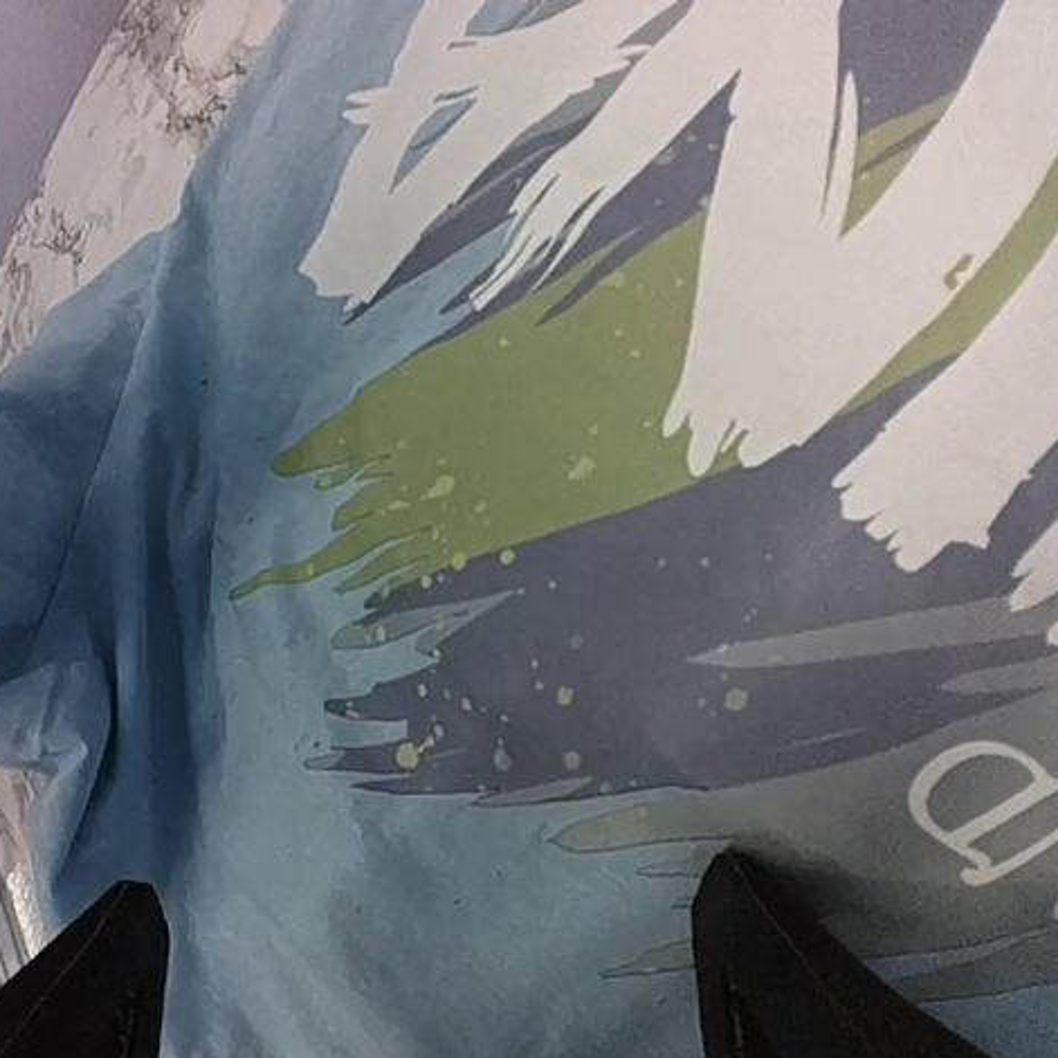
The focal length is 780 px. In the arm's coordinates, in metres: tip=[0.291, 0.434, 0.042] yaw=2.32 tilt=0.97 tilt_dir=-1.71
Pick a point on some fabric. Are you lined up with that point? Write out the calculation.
Fabric: pixel (594, 466)
Spot straight below the gripper: (541, 889)
Offset right in the picture ≈ 0.012 m
Offset up in the picture ≈ 0.066 m
Picture right, in the arm's axes = (cos(yaw), sin(yaw)) = (cos(2.32), sin(2.32)) = (-0.681, 0.732)
Picture up, in the arm's axes = (-sin(yaw), cos(yaw)) = (-0.732, -0.681)
Move = offset right × picture right + offset up × picture up = 0.012 × (-0.681, 0.732) + 0.066 × (-0.732, -0.681) = (-0.056, -0.036) m
New position = tip + move = (0.291, 0.434) + (-0.056, -0.036) = (0.235, 0.398) m
Length of the move = √((-0.056)² + (-0.036)²) = 0.067 m
Lined up (within 0.02 m)? 0.067 ≥ 0.02, so no
